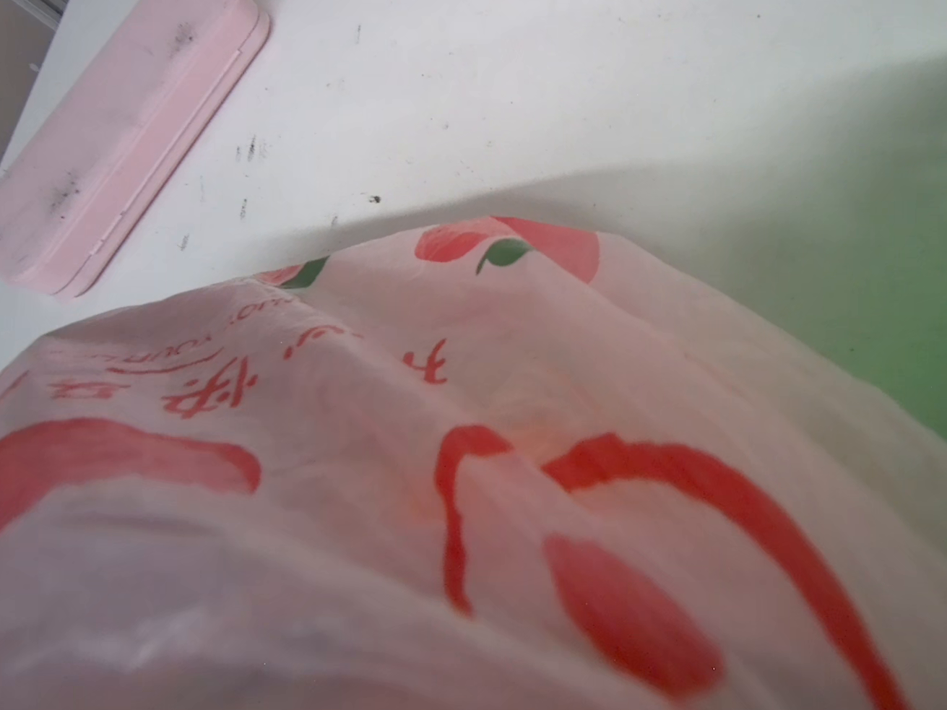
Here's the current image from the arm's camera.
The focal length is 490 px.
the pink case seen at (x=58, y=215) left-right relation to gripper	left
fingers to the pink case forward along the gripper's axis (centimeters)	20
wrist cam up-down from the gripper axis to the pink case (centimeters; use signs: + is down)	-1
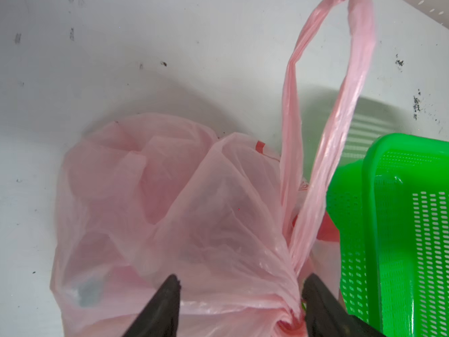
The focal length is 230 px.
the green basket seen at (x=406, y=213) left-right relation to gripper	right
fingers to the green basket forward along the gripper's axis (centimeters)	25
